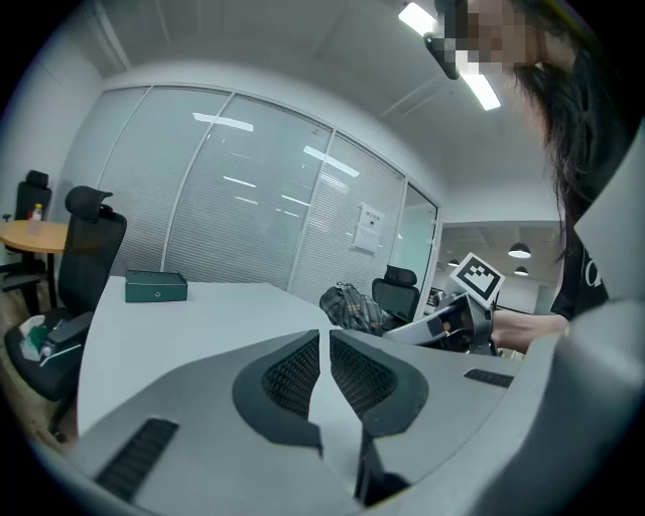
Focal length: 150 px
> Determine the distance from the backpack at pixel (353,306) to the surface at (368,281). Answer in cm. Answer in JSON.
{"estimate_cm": 149.1}
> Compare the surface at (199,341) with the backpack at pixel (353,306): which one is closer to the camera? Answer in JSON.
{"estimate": "backpack at pixel (353,306)"}
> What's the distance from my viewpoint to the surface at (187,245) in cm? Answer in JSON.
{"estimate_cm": 92.0}
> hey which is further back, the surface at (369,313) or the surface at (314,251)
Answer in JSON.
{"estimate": "surface at (314,251)"}
